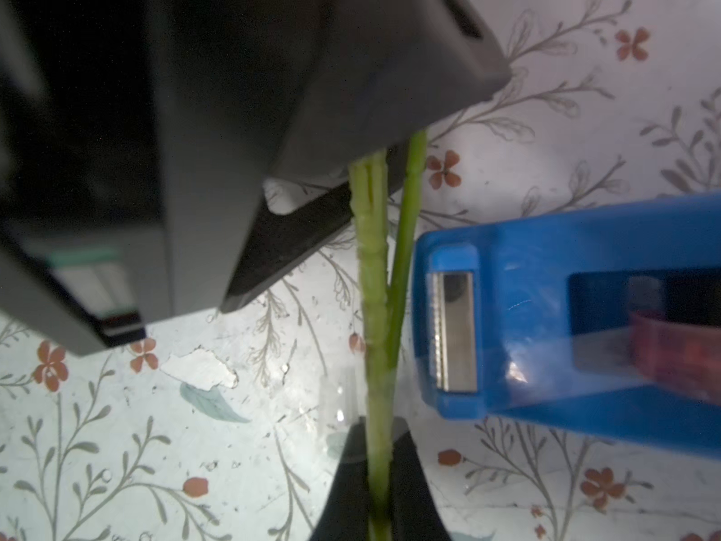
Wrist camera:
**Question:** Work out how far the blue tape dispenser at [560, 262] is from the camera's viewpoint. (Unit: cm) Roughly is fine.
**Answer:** Somewhere near 7 cm.

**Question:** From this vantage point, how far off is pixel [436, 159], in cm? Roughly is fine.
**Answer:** 11 cm or so.

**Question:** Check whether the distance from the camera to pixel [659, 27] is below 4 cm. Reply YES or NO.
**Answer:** NO.

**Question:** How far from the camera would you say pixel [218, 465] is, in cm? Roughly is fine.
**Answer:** The depth is 13 cm.

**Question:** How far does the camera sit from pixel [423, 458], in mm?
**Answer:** 110 mm, roughly.

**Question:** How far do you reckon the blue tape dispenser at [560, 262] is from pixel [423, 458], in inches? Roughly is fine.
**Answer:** Approximately 3 in.

